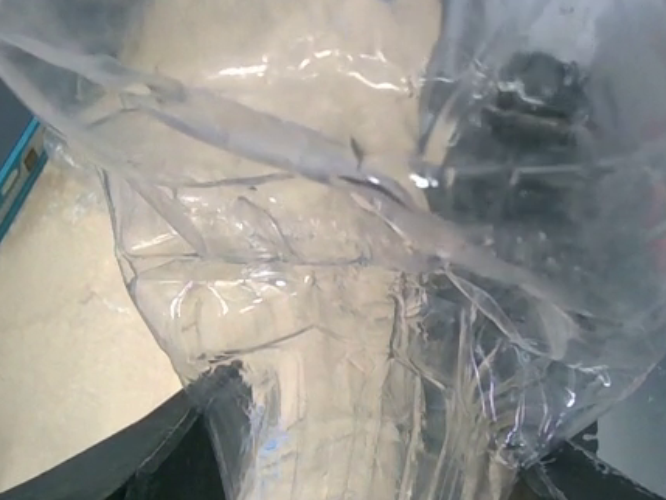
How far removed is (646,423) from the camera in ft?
1.644

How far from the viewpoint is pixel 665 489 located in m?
0.477

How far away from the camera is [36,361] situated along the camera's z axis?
50.9 centimetres

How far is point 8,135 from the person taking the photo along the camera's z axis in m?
0.554

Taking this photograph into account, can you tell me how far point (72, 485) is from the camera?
0.084m

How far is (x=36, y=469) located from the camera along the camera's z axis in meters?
0.471

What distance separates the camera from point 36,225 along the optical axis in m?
0.565

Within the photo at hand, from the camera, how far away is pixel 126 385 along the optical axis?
503mm

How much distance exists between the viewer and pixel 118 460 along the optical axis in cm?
9.4
